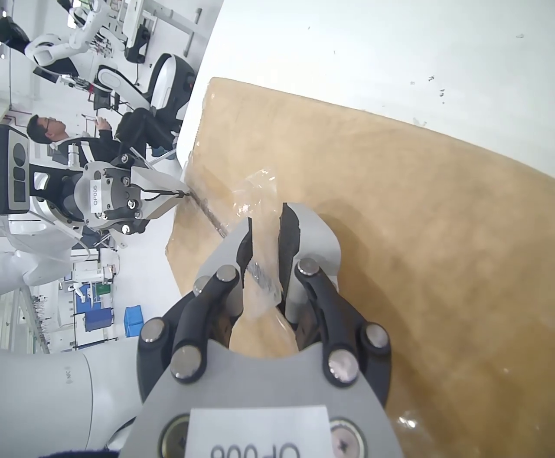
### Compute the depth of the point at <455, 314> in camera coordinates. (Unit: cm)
approx. 6.7cm

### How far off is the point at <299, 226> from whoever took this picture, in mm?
approx. 93mm

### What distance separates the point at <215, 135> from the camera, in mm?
approx. 195mm

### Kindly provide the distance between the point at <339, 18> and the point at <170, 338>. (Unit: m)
approx. 0.401m

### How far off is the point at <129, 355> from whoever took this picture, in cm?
approx. 46.9cm

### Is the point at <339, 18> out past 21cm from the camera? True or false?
true

